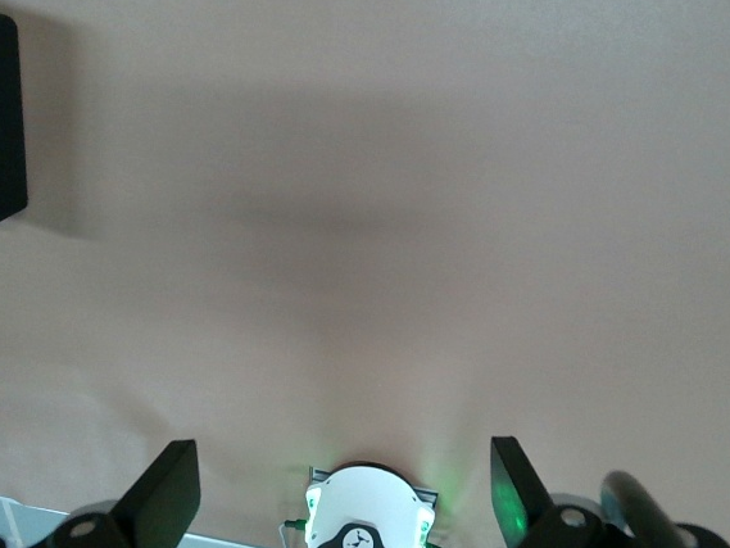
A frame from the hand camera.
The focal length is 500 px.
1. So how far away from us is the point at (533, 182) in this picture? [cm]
50.0
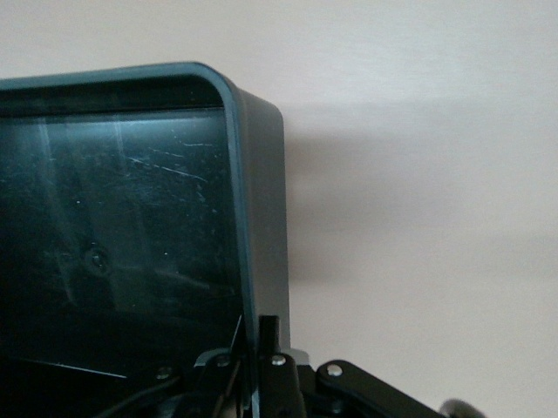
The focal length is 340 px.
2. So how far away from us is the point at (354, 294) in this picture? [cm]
28.7
